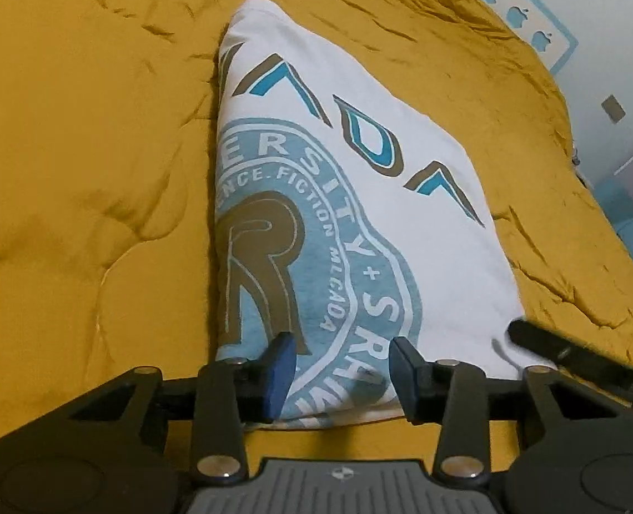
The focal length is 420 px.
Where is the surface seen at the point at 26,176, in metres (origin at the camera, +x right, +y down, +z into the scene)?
(-0.110, -0.030, 0.127)

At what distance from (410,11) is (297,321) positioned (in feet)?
4.73

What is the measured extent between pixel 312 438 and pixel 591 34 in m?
2.37

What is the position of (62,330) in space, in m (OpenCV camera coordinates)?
(-0.078, 0.023, 0.109)

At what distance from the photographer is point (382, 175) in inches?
10.59

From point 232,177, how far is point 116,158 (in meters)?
0.06

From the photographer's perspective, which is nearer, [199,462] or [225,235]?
[199,462]

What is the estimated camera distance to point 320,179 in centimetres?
20.8

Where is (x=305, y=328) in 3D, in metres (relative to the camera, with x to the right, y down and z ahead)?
(-0.004, 0.028, 0.161)

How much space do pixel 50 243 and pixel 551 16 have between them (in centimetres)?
228.1

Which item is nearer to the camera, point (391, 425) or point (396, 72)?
point (391, 425)

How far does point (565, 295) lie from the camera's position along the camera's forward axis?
430mm

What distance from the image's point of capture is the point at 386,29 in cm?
84.8

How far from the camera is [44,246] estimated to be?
11.8 centimetres

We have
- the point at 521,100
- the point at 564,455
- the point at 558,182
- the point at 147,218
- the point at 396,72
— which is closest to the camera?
the point at 564,455

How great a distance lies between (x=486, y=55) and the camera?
4.621 ft

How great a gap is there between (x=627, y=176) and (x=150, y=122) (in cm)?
217.7

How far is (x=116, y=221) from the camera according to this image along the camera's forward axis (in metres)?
0.15

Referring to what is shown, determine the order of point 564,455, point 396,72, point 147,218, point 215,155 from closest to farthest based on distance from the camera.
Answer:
point 564,455 < point 147,218 < point 215,155 < point 396,72

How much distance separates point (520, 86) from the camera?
143.7 centimetres

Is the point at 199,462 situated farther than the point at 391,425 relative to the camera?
No

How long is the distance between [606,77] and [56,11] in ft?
8.02

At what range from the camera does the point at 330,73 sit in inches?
12.51
